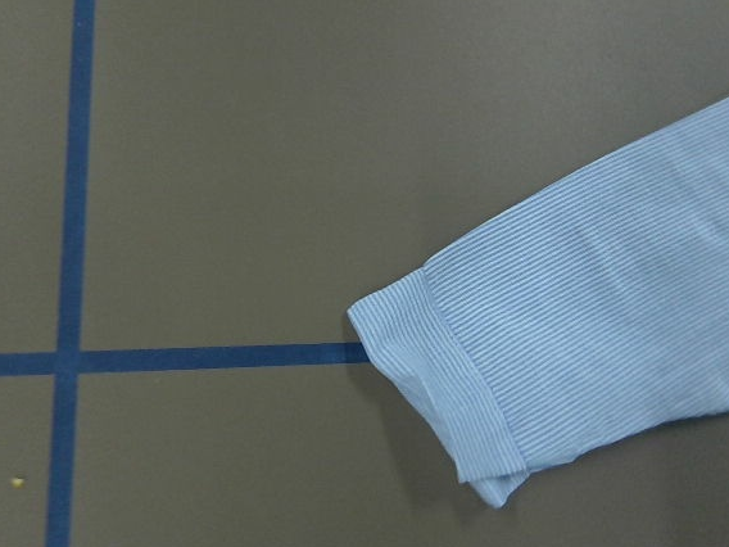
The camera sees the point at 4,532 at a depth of 256 mm.
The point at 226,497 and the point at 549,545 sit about 159 mm from each other.
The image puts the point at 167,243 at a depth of 285 mm.
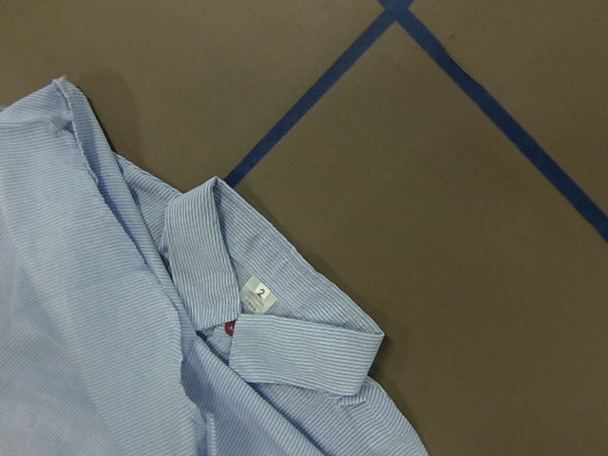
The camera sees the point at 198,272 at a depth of 332 mm.
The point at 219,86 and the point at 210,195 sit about 78 mm from each other.
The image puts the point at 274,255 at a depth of 316 mm.
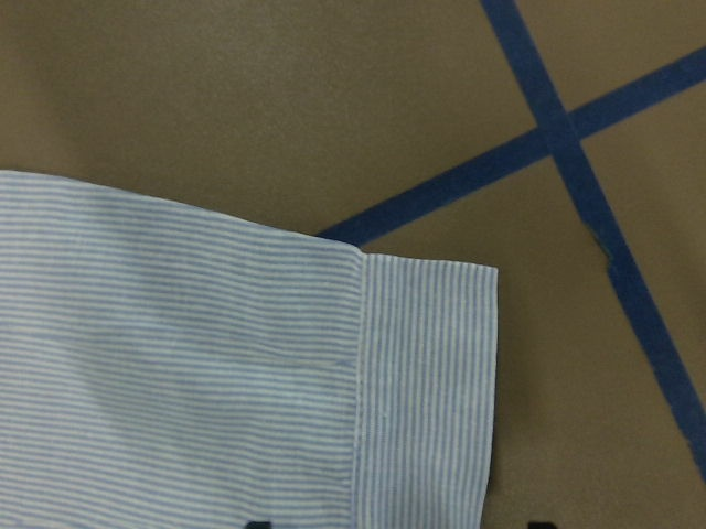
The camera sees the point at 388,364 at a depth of 165 mm.
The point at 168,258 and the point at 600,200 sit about 144 mm from each other.
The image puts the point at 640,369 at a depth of 169 mm.
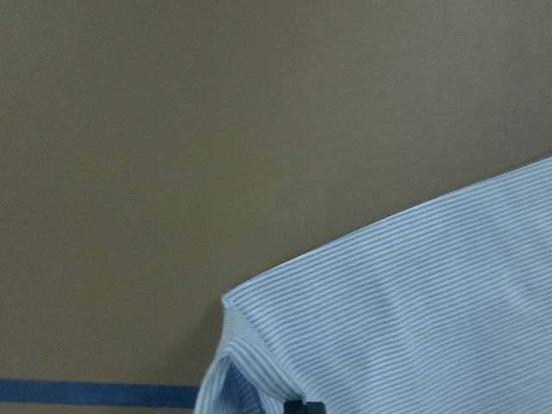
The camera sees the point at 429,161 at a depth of 219 mm.
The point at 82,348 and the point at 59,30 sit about 152 mm from each other.
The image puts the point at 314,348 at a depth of 198 mm.
